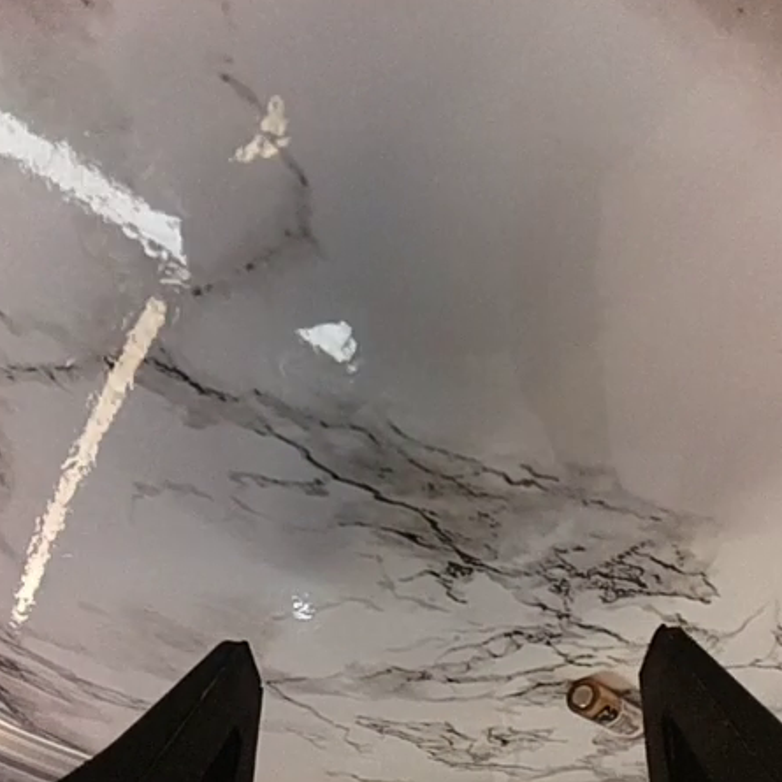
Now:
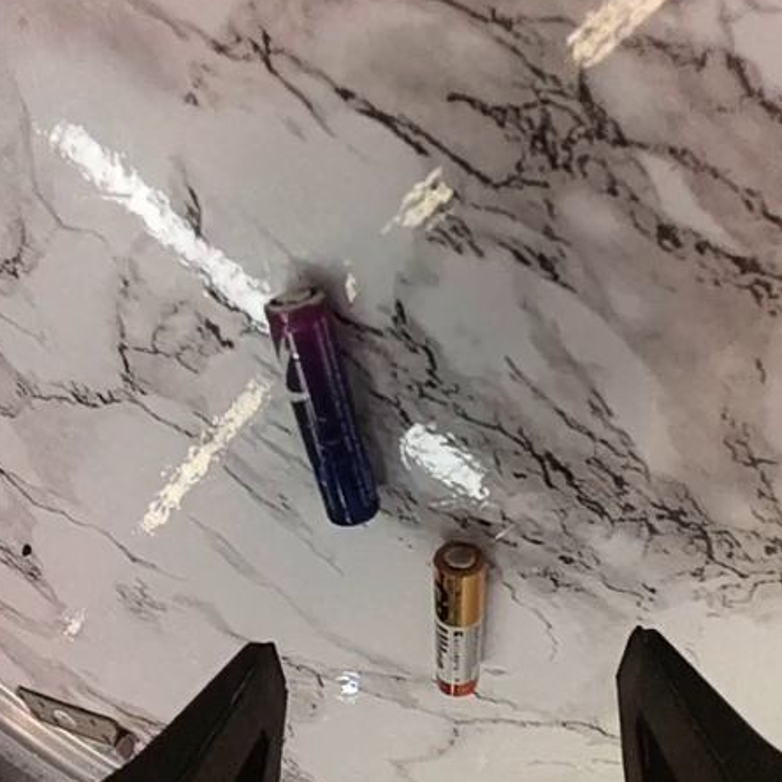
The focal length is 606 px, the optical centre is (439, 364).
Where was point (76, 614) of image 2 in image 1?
out of view
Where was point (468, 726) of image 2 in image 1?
out of view
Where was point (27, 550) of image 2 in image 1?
out of view
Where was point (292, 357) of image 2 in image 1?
moved
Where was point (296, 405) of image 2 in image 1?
moved
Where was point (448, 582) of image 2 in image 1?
out of view
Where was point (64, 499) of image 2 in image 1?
out of view
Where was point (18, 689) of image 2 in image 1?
out of view
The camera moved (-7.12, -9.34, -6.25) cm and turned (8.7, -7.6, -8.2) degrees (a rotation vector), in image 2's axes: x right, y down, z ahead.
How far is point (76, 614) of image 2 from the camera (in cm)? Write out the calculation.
Same point in image 1: out of view, so can't triangulate
Estimated depth ~ 15.2 cm
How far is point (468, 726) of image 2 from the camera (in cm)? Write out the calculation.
Same point in image 1: out of view, so can't triangulate
Estimated depth ~ 15.0 cm
